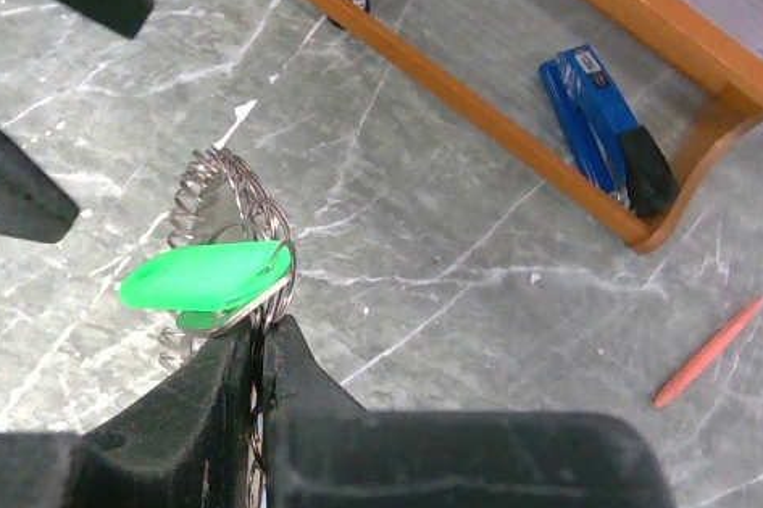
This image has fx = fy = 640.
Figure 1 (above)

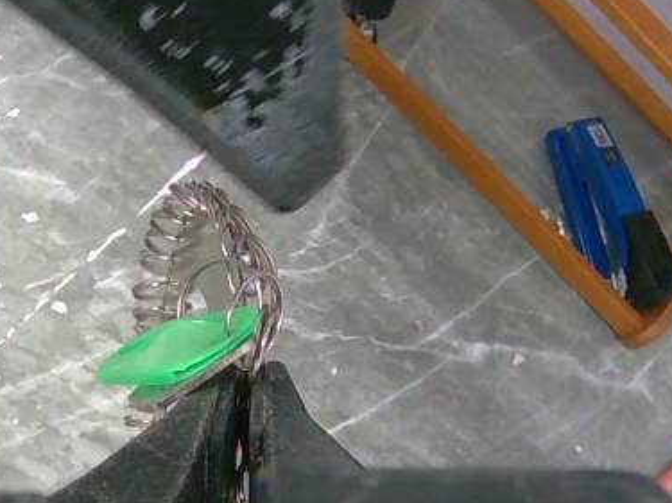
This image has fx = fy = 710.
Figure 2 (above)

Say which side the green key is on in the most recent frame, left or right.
left

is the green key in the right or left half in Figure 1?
left

